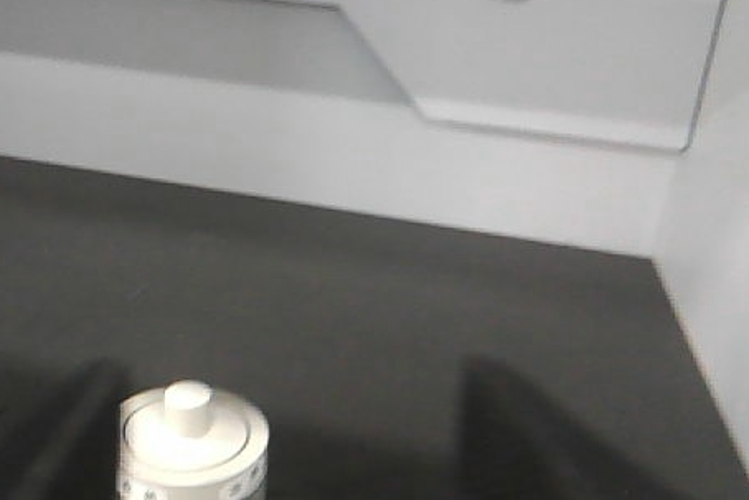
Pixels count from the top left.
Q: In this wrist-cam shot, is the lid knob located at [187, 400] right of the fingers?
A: No.
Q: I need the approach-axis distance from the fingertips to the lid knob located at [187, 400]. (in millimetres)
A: 238
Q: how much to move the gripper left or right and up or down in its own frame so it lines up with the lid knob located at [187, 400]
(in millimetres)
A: left: 50 / down: 157
